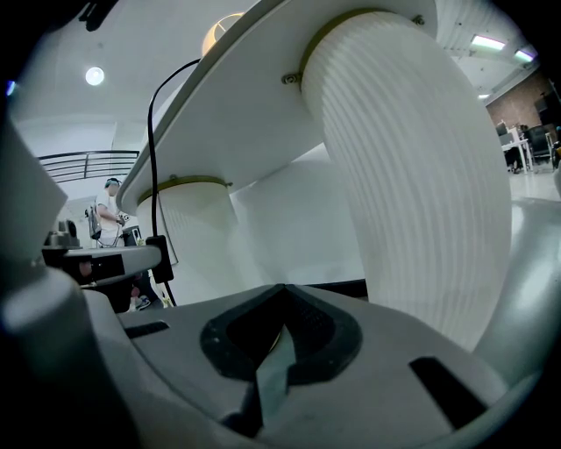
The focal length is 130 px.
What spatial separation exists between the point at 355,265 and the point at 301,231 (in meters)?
0.306

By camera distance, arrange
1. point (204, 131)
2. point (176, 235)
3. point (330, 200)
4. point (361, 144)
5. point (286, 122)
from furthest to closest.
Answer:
point (330, 200)
point (176, 235)
point (286, 122)
point (204, 131)
point (361, 144)

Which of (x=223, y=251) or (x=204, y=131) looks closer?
(x=204, y=131)

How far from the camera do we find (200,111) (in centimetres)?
17.2

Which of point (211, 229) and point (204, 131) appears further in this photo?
point (211, 229)

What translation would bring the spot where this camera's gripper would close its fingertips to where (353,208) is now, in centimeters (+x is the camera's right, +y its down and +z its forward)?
(11.1, -7.2, 7.9)

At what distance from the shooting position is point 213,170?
0.408 m

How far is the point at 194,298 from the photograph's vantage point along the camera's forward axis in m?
0.333

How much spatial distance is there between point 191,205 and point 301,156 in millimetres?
495

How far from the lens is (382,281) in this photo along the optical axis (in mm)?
155

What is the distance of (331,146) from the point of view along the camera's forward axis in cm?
17.7

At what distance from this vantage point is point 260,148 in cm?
38.9

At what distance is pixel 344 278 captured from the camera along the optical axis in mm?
589

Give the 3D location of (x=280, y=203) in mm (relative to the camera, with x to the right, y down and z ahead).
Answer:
(-22, -86, 674)

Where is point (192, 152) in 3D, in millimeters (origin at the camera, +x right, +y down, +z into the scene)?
(-229, -171, 270)

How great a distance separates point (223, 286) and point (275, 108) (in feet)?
1.686

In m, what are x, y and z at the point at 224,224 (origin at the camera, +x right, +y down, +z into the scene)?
(-0.212, 0.012, 0.448)

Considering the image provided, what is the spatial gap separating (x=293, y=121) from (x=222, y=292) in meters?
0.548

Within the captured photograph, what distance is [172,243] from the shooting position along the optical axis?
32.4cm

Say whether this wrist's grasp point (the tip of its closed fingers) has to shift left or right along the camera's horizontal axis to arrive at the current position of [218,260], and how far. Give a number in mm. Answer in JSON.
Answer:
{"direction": "left", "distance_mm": 208}

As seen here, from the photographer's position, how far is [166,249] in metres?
0.133

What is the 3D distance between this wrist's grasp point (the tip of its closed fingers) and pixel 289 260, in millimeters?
629

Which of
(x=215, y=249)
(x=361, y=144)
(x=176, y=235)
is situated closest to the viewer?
(x=361, y=144)

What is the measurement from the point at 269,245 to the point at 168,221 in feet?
1.710

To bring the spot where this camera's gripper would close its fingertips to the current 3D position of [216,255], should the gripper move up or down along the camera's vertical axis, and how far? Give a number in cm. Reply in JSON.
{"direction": "down", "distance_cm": 6.1}

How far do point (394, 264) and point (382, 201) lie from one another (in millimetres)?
79

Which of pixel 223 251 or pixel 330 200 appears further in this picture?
pixel 330 200
